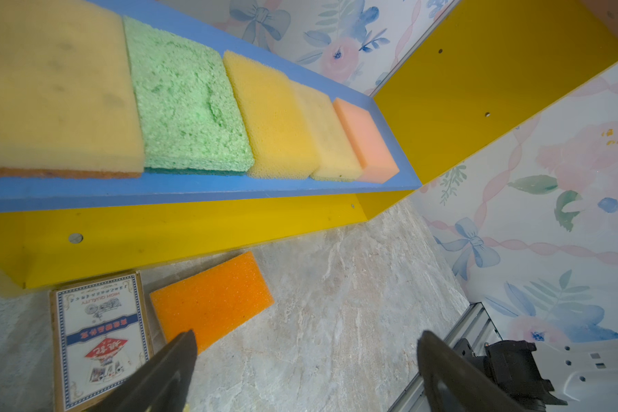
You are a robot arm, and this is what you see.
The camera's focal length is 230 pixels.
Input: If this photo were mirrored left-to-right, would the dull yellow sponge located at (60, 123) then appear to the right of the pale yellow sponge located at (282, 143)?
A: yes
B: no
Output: A
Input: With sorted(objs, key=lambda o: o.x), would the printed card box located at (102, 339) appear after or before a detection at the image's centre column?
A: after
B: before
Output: B
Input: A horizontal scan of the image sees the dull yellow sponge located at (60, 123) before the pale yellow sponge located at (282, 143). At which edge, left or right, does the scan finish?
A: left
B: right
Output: B
